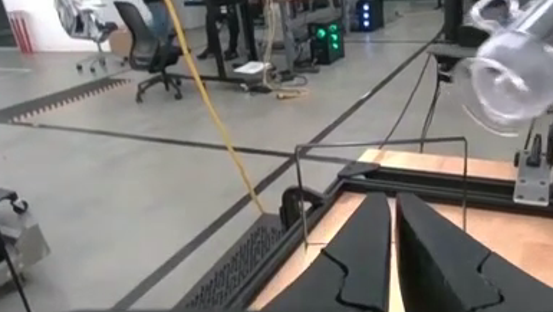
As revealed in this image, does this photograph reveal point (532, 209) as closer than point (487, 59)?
No

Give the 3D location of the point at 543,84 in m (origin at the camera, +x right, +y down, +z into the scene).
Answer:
(0.189, -0.051, 0.303)

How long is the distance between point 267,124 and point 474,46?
114.72 inches

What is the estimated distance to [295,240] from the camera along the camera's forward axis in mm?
681

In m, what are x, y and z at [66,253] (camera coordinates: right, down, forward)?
(-1.055, 0.496, 2.585)

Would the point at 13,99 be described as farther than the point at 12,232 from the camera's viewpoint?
Yes

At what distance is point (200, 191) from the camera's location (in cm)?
302.6

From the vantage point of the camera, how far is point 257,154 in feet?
11.244

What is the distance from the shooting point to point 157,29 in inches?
214.30

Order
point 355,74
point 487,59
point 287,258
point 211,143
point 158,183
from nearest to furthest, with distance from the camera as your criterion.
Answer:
point 487,59 < point 287,258 < point 158,183 < point 211,143 < point 355,74

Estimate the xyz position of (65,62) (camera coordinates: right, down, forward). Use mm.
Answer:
(-2713, -1229, 6484)

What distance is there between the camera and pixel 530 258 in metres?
0.580

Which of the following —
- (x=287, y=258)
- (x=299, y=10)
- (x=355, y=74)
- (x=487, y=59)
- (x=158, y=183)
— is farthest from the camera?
(x=299, y=10)

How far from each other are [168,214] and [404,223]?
111.35 inches

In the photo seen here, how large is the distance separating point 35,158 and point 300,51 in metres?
2.994

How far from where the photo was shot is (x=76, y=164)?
12.224 feet

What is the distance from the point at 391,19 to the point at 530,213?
20.007ft

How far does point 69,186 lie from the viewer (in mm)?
3381

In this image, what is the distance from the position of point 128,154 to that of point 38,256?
4.809 feet

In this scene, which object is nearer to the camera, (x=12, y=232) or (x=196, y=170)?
(x=12, y=232)

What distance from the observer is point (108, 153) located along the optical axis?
12.713ft

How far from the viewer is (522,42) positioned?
309 mm

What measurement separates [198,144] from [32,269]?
155.9 centimetres
